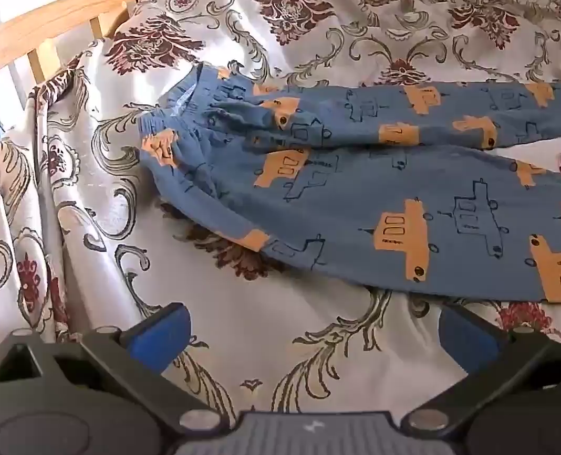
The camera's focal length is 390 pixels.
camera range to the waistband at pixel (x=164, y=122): 13.7 in.
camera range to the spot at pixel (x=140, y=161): 11.9 in.
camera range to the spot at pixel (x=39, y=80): 17.9 in.
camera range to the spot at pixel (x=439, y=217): 11.8 in.
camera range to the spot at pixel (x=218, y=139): 15.5 in.
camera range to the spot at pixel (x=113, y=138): 13.9 in.
